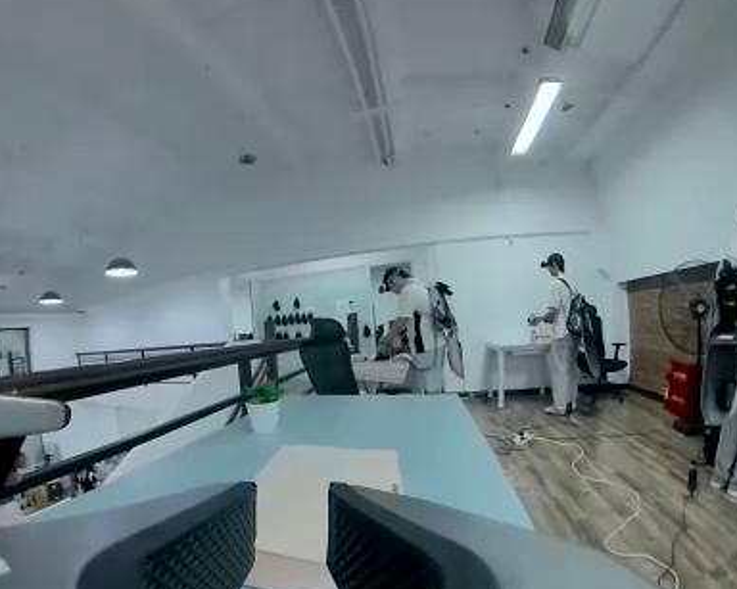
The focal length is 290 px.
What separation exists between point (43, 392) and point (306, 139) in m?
4.058

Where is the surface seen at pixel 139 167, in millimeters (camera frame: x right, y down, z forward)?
(-3071, -1968, 3185)

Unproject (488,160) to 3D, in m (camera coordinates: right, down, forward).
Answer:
(1.735, -1.898, 4.078)

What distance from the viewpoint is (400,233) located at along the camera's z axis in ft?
13.567

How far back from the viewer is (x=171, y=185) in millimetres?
3826

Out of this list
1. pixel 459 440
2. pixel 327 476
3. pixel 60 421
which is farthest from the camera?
pixel 459 440

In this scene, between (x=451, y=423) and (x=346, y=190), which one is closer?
(x=451, y=423)

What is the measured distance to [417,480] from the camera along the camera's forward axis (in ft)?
1.685

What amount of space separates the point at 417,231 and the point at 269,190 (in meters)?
2.400

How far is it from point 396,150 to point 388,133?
417 millimetres

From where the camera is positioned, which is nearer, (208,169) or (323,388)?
(323,388)

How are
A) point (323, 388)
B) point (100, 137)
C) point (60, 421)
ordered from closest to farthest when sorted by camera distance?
point (60, 421) < point (323, 388) < point (100, 137)

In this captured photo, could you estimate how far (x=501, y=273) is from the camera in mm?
3914

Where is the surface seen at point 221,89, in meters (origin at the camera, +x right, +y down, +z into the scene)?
(-1.335, -2.172, 2.459)

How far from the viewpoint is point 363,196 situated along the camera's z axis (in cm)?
427.6

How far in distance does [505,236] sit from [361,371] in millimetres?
2878

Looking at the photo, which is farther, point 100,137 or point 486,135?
point 486,135

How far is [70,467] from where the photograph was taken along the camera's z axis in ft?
1.149

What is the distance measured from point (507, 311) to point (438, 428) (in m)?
3.440

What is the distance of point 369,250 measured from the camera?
13.668 feet

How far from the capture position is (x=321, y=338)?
1731mm

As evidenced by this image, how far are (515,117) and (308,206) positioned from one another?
303.3cm

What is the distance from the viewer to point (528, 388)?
12.218 feet
